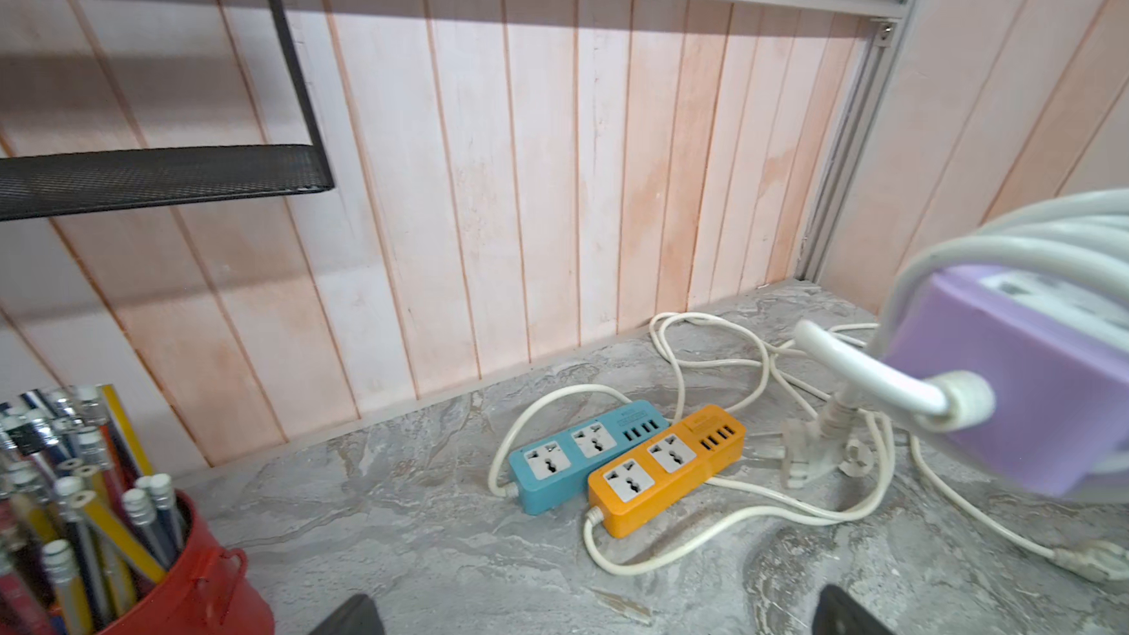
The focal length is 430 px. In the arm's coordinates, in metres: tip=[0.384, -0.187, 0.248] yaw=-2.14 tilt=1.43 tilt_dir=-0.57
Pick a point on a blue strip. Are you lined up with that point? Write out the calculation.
Blue strip: at (579, 448)
Going straight down, the gripper lands: below the image
Error right in the image ≈ -0.014 m
Error up in the image ≈ 0.240 m
Image right, in the arm's axes = (cos(yaw), sin(yaw)) = (cos(-2.14), sin(-2.14)) = (-0.539, -0.842)
Image up, in the arm's axes = (-sin(yaw), cos(yaw)) = (0.842, -0.539)
Move = error right * image right + error up * image up = -0.014 * (-0.539, -0.842) + 0.240 * (0.842, -0.539) = (0.210, -0.118) m
Target = tip + move = (0.384, -0.187) + (0.210, -0.118) = (0.594, -0.305) m
Length of the move = sqrt(0.210^2 + (-0.118)^2) = 0.241 m
Lined up (within 0.02 m)? 0.241 >= 0.02, so no
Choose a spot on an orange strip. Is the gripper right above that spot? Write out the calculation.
Orange strip: at (666, 468)
Going straight down, the gripper lands: below the image
Error right in the image ≈ 0.063 m
Error up in the image ≈ 0.216 m
Image right, in the arm's axes = (cos(yaw), sin(yaw)) = (cos(-2.14), sin(-2.14)) = (-0.539, -0.842)
Image up, in the arm's axes = (-sin(yaw), cos(yaw)) = (0.842, -0.539)
Move = error right * image right + error up * image up = 0.063 * (-0.539, -0.842) + 0.216 * (0.842, -0.539) = (0.148, -0.169) m
Target = tip + move = (0.384, -0.187) + (0.148, -0.169) = (0.532, -0.356) m
Length of the move = sqrt(0.148^2 + (-0.169)^2) = 0.225 m
Lined up (within 0.02 m)? 0.225 >= 0.02, so no
